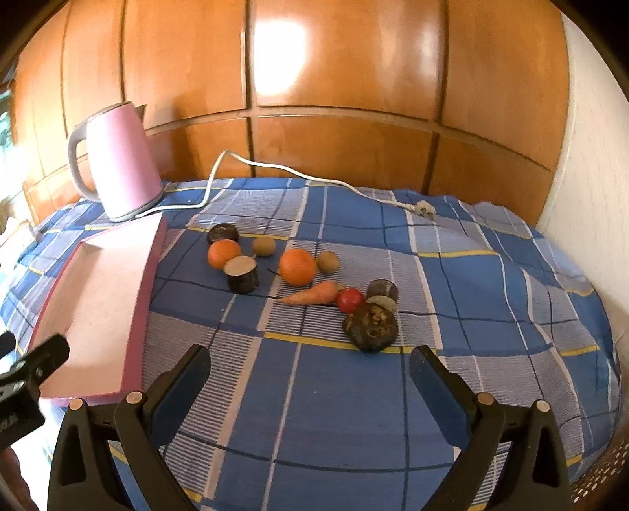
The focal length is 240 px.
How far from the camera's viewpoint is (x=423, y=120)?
37.1cm

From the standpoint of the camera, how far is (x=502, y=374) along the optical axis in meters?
0.17

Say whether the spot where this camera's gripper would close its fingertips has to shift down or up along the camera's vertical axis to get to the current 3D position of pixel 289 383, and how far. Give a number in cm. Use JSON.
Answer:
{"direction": "down", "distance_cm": 4.8}

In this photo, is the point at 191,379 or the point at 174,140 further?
the point at 174,140

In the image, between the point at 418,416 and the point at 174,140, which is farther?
the point at 174,140

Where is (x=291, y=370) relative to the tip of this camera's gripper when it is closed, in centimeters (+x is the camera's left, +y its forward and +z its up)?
(1.5, 5.5, -4.1)

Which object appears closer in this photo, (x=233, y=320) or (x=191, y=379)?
(x=191, y=379)

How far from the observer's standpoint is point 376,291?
0.22 metres

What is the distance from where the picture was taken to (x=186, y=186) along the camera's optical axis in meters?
0.47

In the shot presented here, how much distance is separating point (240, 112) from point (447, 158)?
1.477 ft

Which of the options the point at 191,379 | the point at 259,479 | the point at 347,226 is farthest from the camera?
the point at 347,226

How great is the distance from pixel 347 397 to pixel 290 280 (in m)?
0.13

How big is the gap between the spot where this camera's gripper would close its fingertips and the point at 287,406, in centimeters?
7.0

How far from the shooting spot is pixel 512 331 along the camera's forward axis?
0.20 meters

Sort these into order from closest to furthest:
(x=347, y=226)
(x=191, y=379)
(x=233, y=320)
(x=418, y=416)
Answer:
(x=191, y=379) → (x=418, y=416) → (x=233, y=320) → (x=347, y=226)

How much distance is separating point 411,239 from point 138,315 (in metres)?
0.35

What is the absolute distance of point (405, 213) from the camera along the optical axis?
338 millimetres

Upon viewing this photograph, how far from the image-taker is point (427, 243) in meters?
0.31

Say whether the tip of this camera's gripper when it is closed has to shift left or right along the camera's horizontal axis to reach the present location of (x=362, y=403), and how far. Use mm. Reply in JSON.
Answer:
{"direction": "right", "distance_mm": 39}

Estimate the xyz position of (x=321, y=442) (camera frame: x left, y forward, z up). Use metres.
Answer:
(-0.008, 0.138, -0.116)

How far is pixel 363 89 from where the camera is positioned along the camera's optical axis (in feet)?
1.15

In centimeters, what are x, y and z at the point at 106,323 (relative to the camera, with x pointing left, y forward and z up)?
(22.5, 19.4, -5.4)

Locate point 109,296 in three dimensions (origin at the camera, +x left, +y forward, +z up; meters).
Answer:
(0.247, 0.223, -0.028)

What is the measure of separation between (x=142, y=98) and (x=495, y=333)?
0.82m

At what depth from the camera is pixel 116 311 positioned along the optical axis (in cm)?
20.8

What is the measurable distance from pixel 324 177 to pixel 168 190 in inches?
14.03

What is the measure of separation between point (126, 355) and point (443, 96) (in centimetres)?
61.3
